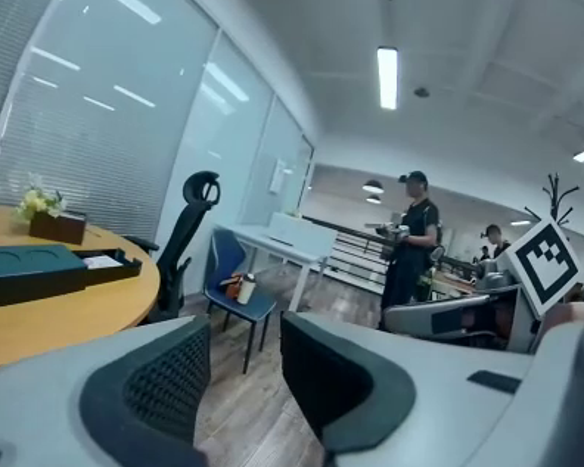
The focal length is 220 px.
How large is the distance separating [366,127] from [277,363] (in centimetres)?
406.5

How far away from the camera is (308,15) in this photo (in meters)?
1.86

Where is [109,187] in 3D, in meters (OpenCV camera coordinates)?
(-1.064, -0.253, 1.016)

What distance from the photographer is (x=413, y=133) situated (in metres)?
3.71

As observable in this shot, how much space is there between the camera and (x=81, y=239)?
58.8 centimetres

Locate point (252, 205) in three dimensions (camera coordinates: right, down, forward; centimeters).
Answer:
(-46.6, -33.8, 266.3)

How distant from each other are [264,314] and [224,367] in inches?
17.76

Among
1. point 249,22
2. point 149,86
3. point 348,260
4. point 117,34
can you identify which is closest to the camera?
point 117,34

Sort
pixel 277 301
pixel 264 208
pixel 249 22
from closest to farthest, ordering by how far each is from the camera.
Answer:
pixel 249 22 < pixel 277 301 < pixel 264 208

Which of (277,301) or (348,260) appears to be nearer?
(277,301)

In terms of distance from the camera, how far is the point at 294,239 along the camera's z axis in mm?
2106

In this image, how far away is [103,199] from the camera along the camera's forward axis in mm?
1003

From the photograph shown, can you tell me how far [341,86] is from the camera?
311.8cm

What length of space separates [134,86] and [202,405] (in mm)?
1859

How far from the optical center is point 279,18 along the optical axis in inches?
74.90

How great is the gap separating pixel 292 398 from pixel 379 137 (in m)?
4.14

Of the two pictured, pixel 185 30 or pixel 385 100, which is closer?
pixel 185 30

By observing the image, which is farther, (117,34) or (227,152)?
(227,152)

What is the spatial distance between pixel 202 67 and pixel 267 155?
1.39m

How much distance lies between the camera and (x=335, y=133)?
4.14 metres

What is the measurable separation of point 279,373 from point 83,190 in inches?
67.27

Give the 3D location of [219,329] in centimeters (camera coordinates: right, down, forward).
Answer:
(-56.5, 80.3, 171.3)

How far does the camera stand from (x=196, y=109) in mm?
1420
